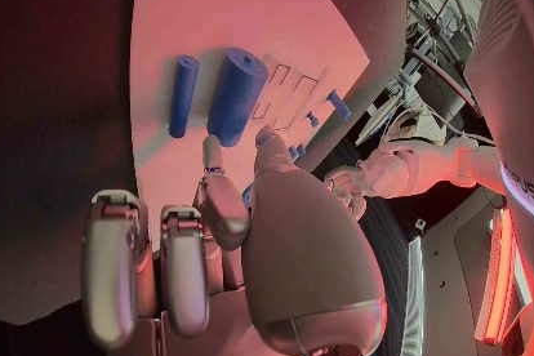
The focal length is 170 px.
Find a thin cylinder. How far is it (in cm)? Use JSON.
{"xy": [182, 93], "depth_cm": 9.9}
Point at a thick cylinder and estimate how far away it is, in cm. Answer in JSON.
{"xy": [236, 93], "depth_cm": 11.0}
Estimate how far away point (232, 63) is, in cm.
10.0
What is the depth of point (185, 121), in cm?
11.8
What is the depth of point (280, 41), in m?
0.129
